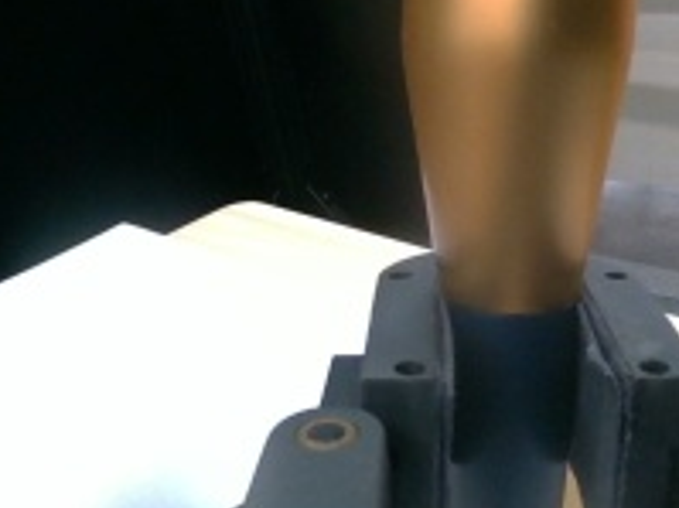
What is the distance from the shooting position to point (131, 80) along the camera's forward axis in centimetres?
136.6

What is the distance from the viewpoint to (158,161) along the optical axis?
4.686 ft

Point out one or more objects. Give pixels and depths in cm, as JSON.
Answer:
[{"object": "copper ferrule", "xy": [520, 83], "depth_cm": 7.7}]

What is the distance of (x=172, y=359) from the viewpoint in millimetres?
391

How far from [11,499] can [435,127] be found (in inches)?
11.83

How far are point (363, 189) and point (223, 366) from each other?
3.644 feet

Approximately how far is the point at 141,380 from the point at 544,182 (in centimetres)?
32.9

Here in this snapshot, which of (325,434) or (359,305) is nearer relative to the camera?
(325,434)

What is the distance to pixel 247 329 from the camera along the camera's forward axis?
40.3 centimetres

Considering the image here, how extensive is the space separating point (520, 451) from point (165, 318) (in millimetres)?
360

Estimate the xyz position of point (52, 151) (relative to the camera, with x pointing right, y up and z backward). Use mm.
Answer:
(-459, 166, -1281)

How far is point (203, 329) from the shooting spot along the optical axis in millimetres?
413

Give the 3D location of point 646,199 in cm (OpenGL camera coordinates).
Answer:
(79.6, 14.2, -183.9)

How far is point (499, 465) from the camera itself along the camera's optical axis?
9.3 centimetres

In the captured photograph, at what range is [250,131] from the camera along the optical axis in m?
1.564

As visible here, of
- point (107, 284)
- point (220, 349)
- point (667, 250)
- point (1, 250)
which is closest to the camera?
point (220, 349)

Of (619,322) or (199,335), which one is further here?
(199,335)

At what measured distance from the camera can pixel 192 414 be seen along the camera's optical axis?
34.7cm
